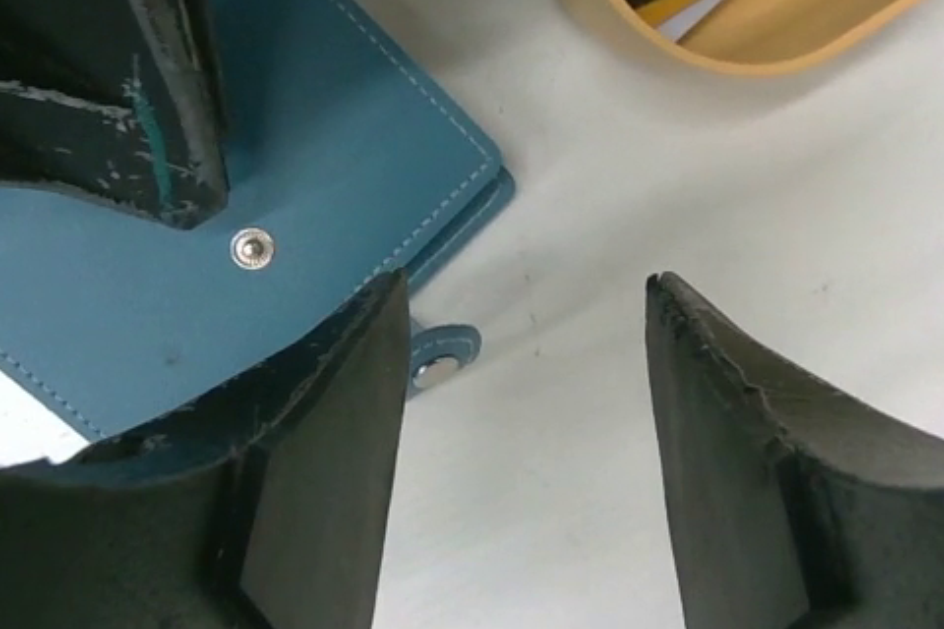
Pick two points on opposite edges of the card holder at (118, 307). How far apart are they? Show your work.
True span ~ 10.3 cm
Edge pixels: (34, 394), (401, 50)
Span in the image = sqrt((401 - 34)**2 + (394 - 50)**2) = 503 px
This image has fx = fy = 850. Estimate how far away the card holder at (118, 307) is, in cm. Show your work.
Distance from the camera = focal length * true span / span in the image = 850 * 10.3 / 503 = 17.4 cm
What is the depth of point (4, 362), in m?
0.170
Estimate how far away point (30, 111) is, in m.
0.127
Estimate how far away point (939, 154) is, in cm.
22.7
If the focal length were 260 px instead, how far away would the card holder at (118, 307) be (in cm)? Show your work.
Distance from the camera = focal length * true span / span in the image = 260 * 10.3 / 503 = 5.3 cm
